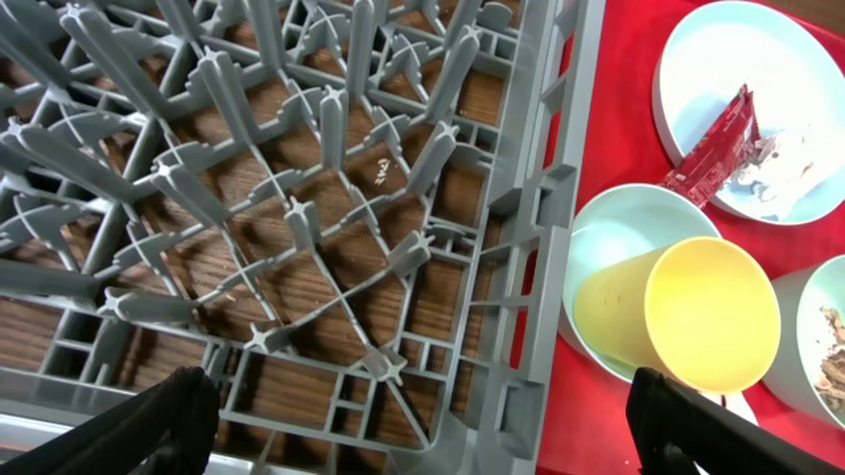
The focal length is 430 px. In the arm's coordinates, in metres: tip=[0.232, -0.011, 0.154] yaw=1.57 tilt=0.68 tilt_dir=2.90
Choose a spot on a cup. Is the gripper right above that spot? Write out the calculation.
Cup: pixel (693, 317)
Where the gripper would land: (381, 361)
Gap right in the image: about 0.174 m
Gap up in the image: about 0.020 m
Image right, in the arm's axes = (cos(yaw), sin(yaw)) = (cos(1.57), sin(1.57)) = (0.001, 1.000)
Image up, in the arm's axes = (-sin(yaw), cos(yaw)) = (-1.000, 0.001)
Move = gap right * image right + gap up * image up = 0.174 * (0.001, 1.000) + 0.020 * (-1.000, 0.001) = (-0.020, 0.174) m
Target = tip + move = (0.232, -0.011) + (-0.020, 0.174) = (0.212, 0.163) m
Distance to move = sqrt((-0.020)^2 + 0.174^2) = 0.175 m
Lined up (within 0.02 m)? 0.175 >= 0.02, so no
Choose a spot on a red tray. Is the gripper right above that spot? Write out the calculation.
Red tray: pixel (621, 79)
Where the gripper would land: (381, 361)
Gap right in the image: about 0.186 m
Gap up in the image: about 0.201 m
Image right, in the arm's axes = (cos(yaw), sin(yaw)) = (cos(1.57), sin(1.57)) = (0.001, 1.000)
Image up, in the arm's axes = (-sin(yaw), cos(yaw)) = (-1.000, 0.001)
Move = gap right * image right + gap up * image up = 0.186 * (0.001, 1.000) + 0.201 * (-1.000, 0.001) = (-0.201, 0.186) m
Target = tip + move = (0.232, -0.011) + (-0.201, 0.186) = (0.031, 0.175) m
Distance to move = sqrt((-0.201)^2 + 0.186^2) = 0.274 m
Lined up (within 0.02 m)? 0.274 >= 0.02, so no
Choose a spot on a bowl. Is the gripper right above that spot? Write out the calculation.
Bowl: pixel (601, 244)
Where the gripper would land: (381, 361)
Gap right in the image: about 0.157 m
Gap up in the image: about 0.070 m
Image right, in the arm's axes = (cos(yaw), sin(yaw)) = (cos(1.57), sin(1.57)) = (0.001, 1.000)
Image up, in the arm's axes = (-sin(yaw), cos(yaw)) = (-1.000, 0.001)
Move = gap right * image right + gap up * image up = 0.157 * (0.001, 1.000) + 0.070 * (-1.000, 0.001) = (-0.070, 0.157) m
Target = tip + move = (0.232, -0.011) + (-0.070, 0.157) = (0.162, 0.146) m
Distance to move = sqrt((-0.070)^2 + 0.157^2) = 0.172 m
Lined up (within 0.02 m)? 0.172 >= 0.02, so no
